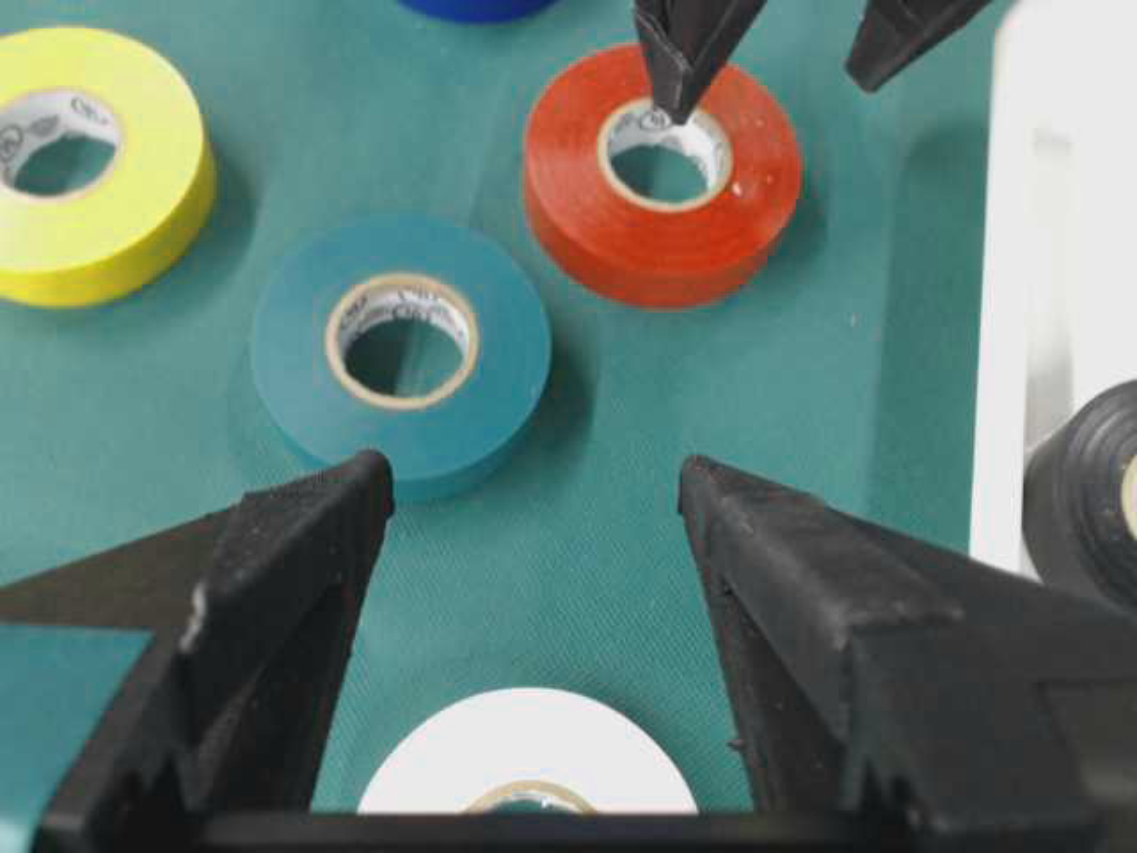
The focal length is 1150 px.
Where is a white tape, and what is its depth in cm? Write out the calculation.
Location: (546, 747)
Endpoints: (395, 751), (661, 751)
Span in pixels = 661 - 395 = 266 px
Physical span ≈ 5.6 cm
Depth = focal length · physical span / span in pixels = 1150 · 5.6 / 266 = 24.2 cm
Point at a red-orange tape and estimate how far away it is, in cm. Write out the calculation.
Location: (636, 249)
Endpoints: (526, 152), (792, 208)
Span in pixels = √((792 - 526)² + (208 - 152)²) = 272 px
Physical span ≈ 7.1 cm
Depth = focal length · physical span / span in pixels = 1150 · 7.1 / 272 = 30.0 cm
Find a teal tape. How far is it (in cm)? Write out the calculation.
Location: (368, 274)
Endpoints: (267, 291), (534, 408)
Span in pixels = √((534 - 267)² + (408 - 291)²) = 292 px
Physical span ≈ 7.1 cm
Depth = focal length · physical span / span in pixels = 1150 · 7.1 / 292 = 28.0 cm
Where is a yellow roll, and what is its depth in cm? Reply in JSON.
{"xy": [84, 247], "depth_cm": 27.9}
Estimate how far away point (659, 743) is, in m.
0.264
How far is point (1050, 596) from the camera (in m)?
0.096
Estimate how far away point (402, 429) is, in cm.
26.8
